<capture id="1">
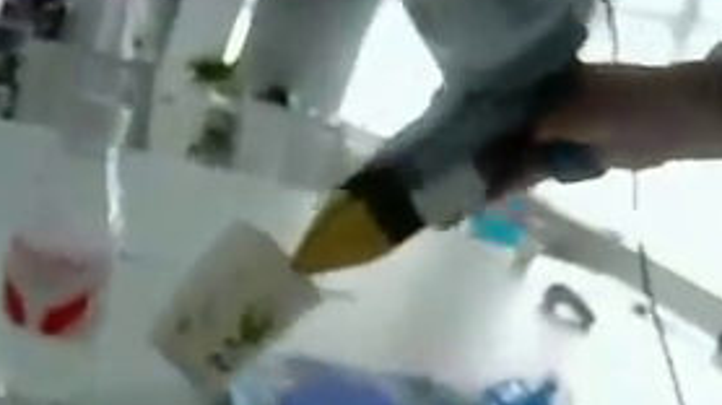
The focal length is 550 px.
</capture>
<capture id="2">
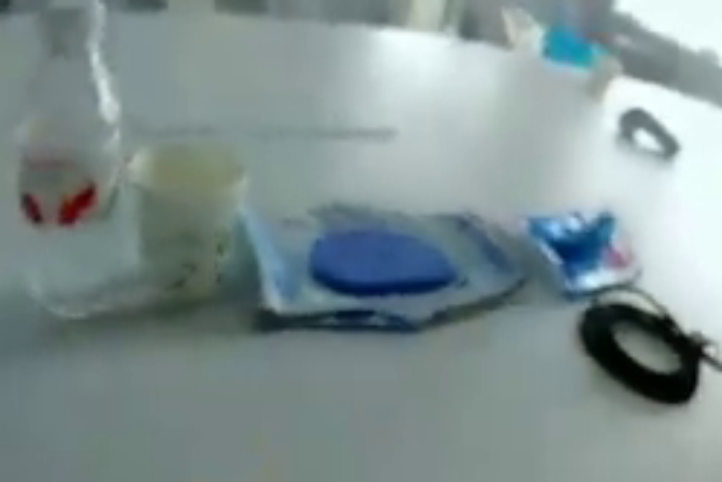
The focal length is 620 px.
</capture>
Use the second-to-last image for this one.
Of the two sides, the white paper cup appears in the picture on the left.
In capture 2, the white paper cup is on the left.
